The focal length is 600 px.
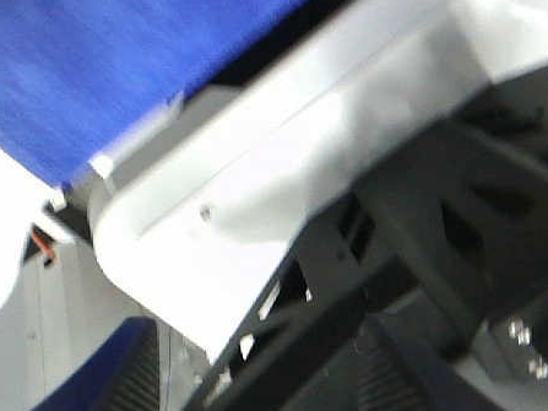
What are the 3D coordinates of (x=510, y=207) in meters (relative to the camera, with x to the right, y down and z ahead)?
(0.125, 0.001, 0.324)

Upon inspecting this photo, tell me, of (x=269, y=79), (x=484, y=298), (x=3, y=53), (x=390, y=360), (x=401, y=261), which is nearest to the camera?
(x=390, y=360)

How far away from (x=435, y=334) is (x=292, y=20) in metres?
0.229

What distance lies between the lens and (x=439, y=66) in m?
0.442

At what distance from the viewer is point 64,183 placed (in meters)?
0.195

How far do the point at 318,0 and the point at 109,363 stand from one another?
36.5 centimetres

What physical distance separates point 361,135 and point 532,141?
0.128m

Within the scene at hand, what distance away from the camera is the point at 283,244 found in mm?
503

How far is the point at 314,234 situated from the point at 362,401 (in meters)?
0.338

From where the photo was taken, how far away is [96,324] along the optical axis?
2.885 ft

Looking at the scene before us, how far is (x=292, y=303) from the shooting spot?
1.381ft

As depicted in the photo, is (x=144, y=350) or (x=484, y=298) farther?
(x=484, y=298)

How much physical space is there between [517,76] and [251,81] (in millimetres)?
189

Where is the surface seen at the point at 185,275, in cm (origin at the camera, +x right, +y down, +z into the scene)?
(-7.3, 5.8, 49.7)

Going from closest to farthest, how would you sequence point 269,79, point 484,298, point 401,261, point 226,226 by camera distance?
point 484,298 → point 401,261 → point 269,79 → point 226,226

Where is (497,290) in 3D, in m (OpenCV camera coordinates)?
(0.099, 0.038, 0.273)

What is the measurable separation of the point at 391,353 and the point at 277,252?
0.407 meters

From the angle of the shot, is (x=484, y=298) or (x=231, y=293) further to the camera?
(x=231, y=293)

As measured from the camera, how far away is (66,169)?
0.192 m

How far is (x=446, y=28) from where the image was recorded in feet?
1.402

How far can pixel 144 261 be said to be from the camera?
476 millimetres

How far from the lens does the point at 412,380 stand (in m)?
0.092

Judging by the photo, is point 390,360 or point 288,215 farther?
point 288,215
